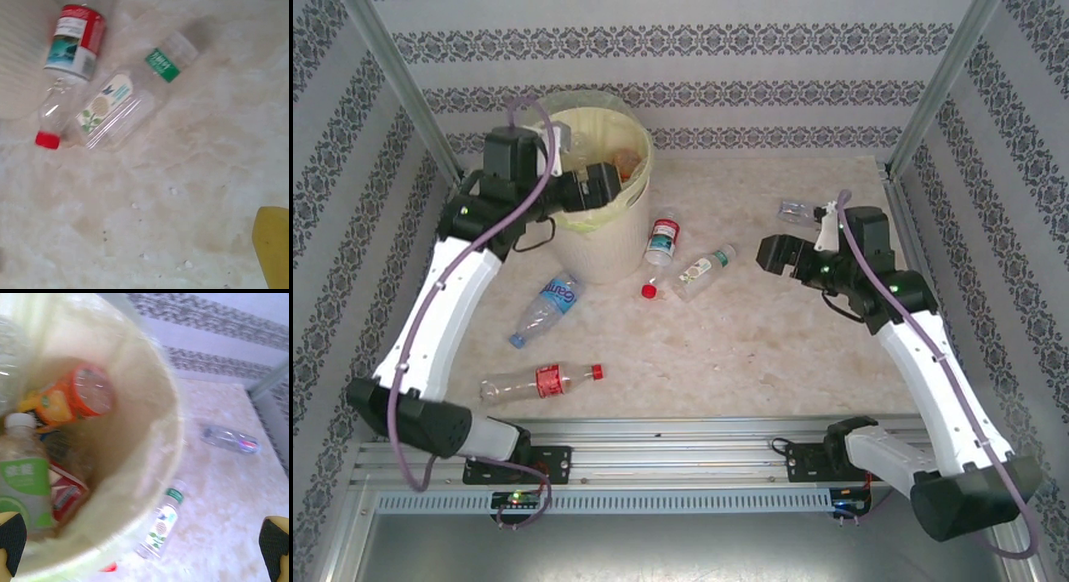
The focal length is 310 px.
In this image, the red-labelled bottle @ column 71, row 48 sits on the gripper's left.
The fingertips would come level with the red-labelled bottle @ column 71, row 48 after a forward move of 12.8 inches.
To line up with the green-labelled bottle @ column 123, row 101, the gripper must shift right.
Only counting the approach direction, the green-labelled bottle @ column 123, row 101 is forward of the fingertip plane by 9.3 inches.
